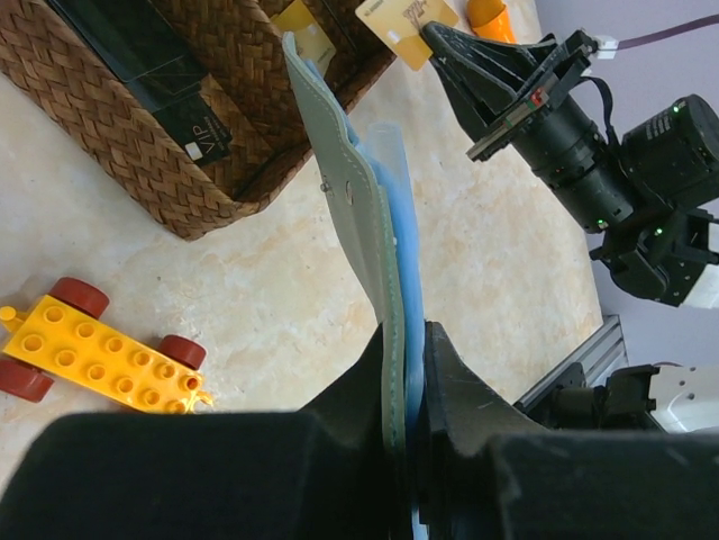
With respect to the TCP, which is closer, the brown woven three-part basket at [97, 124] or the black block at [153, 68]? Tell me briefly.

The brown woven three-part basket is the nearer one.

Advance the TCP 300 millimeters along its approach direction: would it remain short of the thin flat yellowish card at [406, 25]? (Y/N)

N.

How far is the thin flat yellowish card at [406, 25] displaced sideways from the gripper fingers? Report lengths in millimetres. Tell me briefly.

For the thin flat yellowish card at [406, 25]: 5 millimeters to the left.

